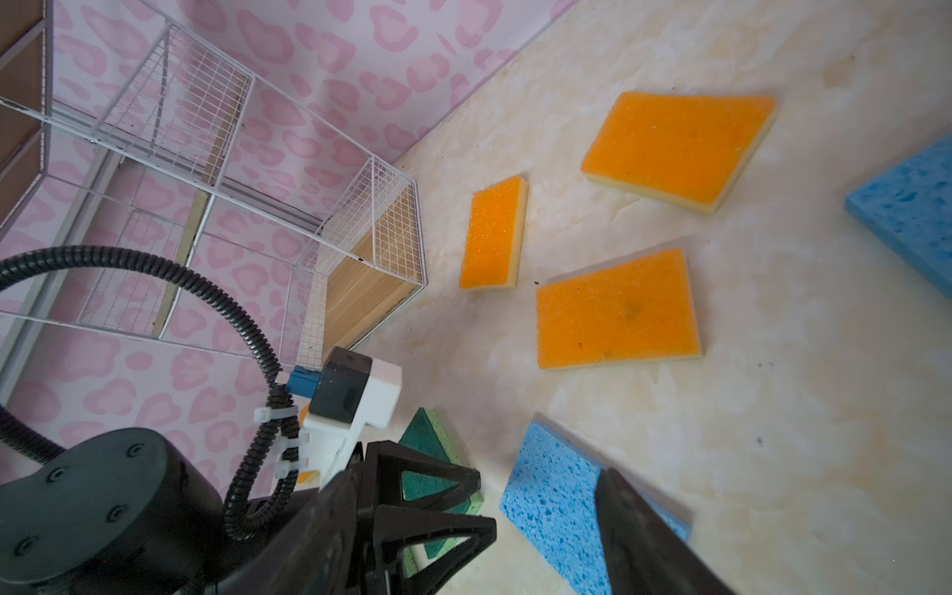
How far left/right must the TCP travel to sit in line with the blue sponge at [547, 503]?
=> right 5.9 centimetres
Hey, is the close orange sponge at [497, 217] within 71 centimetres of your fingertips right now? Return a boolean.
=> true
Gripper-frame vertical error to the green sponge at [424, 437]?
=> down 19.6 centimetres
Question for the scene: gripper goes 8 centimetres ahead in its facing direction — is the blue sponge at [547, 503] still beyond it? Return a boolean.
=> true
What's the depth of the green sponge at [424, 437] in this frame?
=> 35.6 centimetres
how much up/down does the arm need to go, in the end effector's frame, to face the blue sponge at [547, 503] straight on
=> down 15.9 centimetres
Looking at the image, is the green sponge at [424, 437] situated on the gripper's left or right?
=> left
